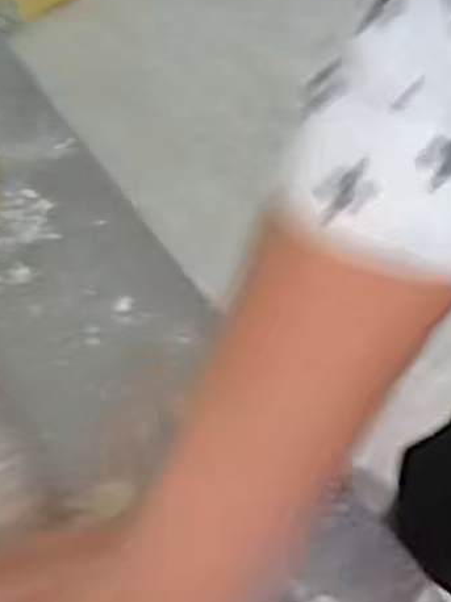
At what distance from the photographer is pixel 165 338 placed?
43.9cm

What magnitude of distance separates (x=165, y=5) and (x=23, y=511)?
1.24 metres

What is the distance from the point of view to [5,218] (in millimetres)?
461

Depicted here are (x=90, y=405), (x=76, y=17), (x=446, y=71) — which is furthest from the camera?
(x=76, y=17)

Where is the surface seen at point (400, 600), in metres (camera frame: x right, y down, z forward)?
(0.065, 0.112, 0.402)

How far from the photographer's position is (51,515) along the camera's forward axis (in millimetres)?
383

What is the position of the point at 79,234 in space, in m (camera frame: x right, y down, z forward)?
(-0.069, -0.031, 0.457)

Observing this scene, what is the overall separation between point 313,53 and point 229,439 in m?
1.32

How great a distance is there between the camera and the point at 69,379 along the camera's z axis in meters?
0.43

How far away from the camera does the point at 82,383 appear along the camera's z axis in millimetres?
430

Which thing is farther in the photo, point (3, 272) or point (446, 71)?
point (3, 272)

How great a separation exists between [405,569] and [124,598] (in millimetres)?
126

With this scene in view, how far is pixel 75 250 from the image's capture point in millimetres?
454

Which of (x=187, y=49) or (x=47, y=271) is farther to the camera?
(x=187, y=49)

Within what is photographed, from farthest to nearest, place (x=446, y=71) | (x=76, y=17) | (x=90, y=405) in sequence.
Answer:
(x=76, y=17)
(x=90, y=405)
(x=446, y=71)

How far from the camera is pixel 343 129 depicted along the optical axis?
0.29 m

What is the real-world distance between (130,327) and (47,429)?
57 millimetres

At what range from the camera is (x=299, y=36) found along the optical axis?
1557 mm

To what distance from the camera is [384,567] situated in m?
0.41

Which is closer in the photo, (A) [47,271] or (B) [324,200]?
(B) [324,200]

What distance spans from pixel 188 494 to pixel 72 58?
1191 millimetres

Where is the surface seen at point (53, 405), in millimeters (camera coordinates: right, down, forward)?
(-75, 45, 427)

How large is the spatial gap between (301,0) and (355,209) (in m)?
1.37
